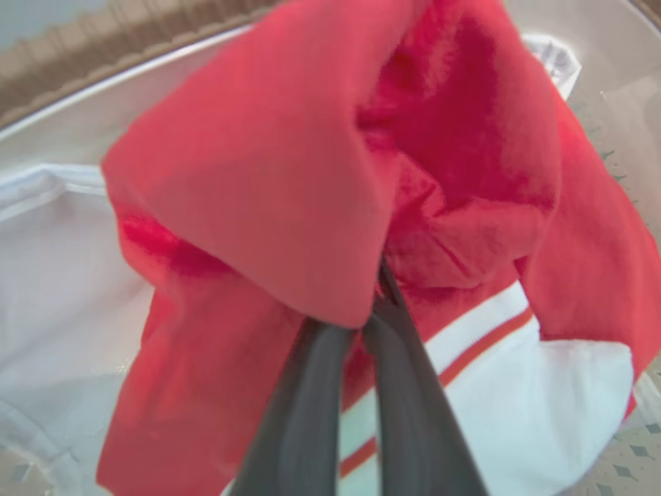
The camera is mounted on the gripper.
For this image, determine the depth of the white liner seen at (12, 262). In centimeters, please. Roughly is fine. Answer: 9 cm
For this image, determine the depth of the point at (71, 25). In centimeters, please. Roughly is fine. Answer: 7 cm
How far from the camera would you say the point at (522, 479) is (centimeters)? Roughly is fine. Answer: 10 cm
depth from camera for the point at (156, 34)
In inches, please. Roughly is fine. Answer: 3 in
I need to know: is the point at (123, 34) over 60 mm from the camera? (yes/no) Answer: yes
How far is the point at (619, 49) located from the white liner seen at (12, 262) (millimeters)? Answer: 210 mm
